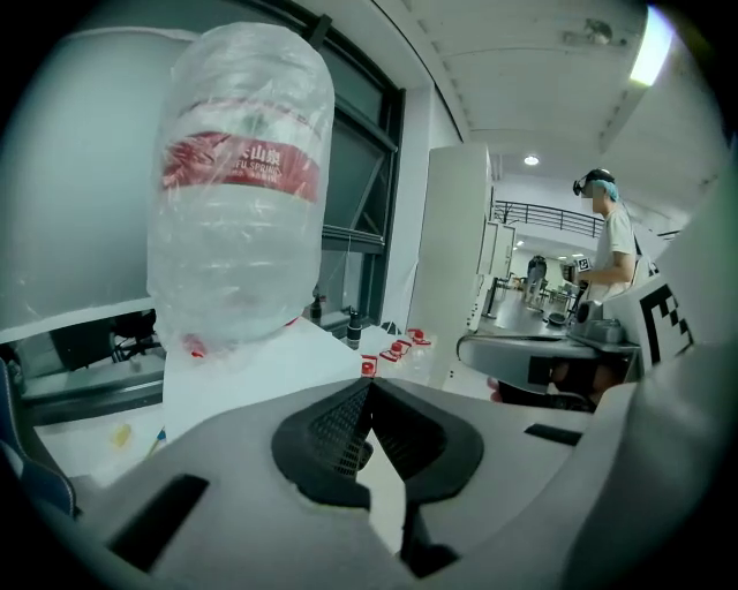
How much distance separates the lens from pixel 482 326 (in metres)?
2.12

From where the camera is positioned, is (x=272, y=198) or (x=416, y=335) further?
(x=416, y=335)

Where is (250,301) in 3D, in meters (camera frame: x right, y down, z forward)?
(-0.137, 0.010, 0.179)

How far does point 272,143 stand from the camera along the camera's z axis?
136mm

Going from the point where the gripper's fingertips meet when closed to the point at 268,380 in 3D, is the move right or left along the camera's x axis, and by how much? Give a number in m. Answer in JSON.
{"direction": "left", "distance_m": 0.136}

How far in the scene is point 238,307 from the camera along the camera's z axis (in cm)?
16.9

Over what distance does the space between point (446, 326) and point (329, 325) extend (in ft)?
2.85

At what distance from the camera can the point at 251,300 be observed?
0.18 metres

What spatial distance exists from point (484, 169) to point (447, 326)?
1.07 metres

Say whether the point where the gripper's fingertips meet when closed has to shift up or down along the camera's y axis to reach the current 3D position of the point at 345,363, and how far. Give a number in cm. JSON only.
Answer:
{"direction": "down", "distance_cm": 6.2}

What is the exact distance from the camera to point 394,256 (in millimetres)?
1354

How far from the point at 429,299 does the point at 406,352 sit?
0.43 m

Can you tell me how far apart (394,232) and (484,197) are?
2.251 ft

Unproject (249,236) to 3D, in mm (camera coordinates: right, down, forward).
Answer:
(-122, -58, 154)

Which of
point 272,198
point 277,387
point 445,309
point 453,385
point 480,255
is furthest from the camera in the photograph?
point 453,385

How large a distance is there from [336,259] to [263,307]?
1.43 metres

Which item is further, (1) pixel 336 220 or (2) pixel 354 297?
(2) pixel 354 297

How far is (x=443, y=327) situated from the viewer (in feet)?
3.81

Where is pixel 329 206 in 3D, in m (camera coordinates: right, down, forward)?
(-0.276, -0.598, 1.120)

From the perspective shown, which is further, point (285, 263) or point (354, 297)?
point (354, 297)

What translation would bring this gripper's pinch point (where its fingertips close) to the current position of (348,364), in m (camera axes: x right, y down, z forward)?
(-0.042, 0.066, 0.164)

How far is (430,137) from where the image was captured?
1017 mm

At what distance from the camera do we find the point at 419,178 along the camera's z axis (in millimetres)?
1130

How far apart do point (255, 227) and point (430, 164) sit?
1.37m

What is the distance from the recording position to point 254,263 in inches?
6.55

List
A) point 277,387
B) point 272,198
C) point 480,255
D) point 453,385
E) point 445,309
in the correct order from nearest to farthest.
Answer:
point 272,198, point 277,387, point 480,255, point 445,309, point 453,385

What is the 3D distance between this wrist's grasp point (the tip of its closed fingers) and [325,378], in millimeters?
158
